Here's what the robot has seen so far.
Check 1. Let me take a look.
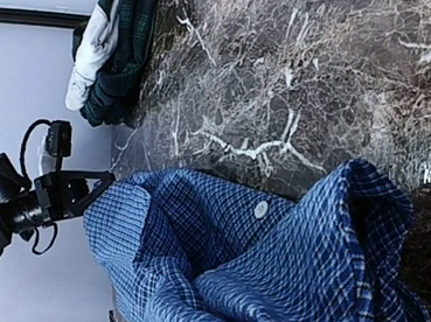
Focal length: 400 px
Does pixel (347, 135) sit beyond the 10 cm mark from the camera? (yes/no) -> yes
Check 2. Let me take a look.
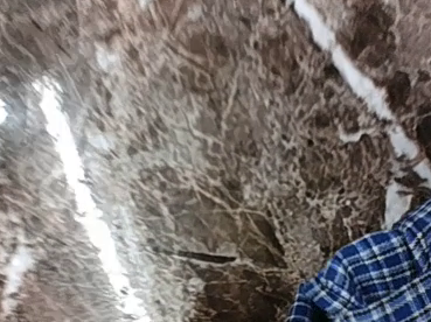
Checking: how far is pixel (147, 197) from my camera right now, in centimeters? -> 11.7 cm
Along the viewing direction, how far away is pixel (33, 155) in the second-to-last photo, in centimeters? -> 88.4 cm
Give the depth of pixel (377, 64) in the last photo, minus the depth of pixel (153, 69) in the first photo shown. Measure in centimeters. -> -48.8 cm
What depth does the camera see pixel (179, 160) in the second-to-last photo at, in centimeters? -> 47.0 cm
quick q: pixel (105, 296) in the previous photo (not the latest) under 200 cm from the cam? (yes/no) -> yes
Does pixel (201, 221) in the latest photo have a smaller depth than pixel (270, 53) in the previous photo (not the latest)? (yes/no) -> yes
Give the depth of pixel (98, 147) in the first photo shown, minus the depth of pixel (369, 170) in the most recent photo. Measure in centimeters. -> 82.7 cm
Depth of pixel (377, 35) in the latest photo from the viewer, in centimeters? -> 11.3 cm
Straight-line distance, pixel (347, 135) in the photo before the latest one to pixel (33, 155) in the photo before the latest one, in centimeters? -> 83.8 cm
